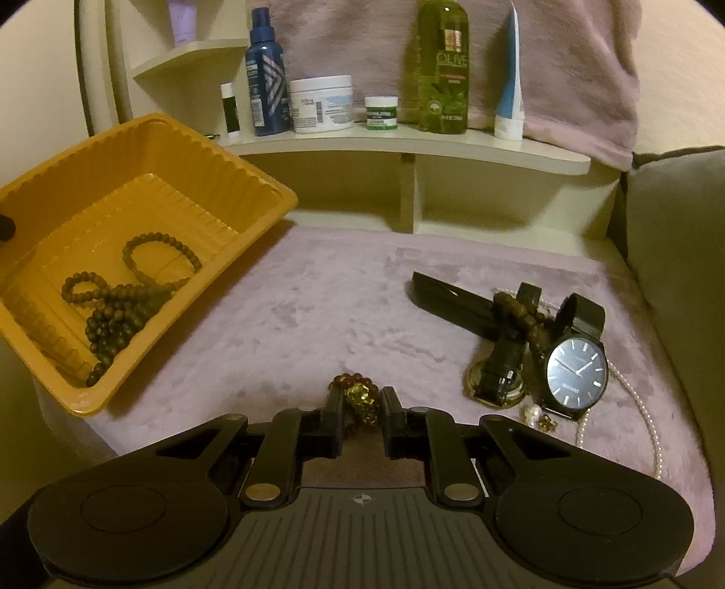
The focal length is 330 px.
If you measured straight from the black watch @ (576, 376) to the gold charm @ (360, 399) with a ruler, what would you get? Use millimeters. No need to be exact. The distance from the black watch @ (576, 376) to the gold charm @ (360, 399) is 119 mm.
For this image, determine the depth of the black watch @ (576, 376). Use millimeters. No need to be exact. The black watch @ (576, 376) is at a depth of 155 mm.
is the tray @ (190, 150) more distant from the lens than the gold case @ (498, 376)
Reply YES or NO. YES.
Determine whether the white jar @ (321, 104) is located at a distance greater than 500 mm from the camera. Reply YES or NO. NO.
For this photo, is the gold charm @ (360, 399) or point (379, 87) closer to the camera? From the camera's viewpoint, the closer of the gold charm @ (360, 399) and point (379, 87) is the gold charm @ (360, 399).
Need depth of the small green jar @ (382, 113) from the camera. Use millimeters. No need to be exact. In camera coordinates, the small green jar @ (382, 113) has a depth of 280 mm.
which is nearer, point (243, 166) or the white shelf @ (408, 145) Of point (243, 166) and the white shelf @ (408, 145), the lower depth value goes to the white shelf @ (408, 145).
Estimate the camera's range to the blue tube @ (509, 86). Use millimeters. No need to be exact. In this image, the depth of the blue tube @ (509, 86) is roughly 230 mm.
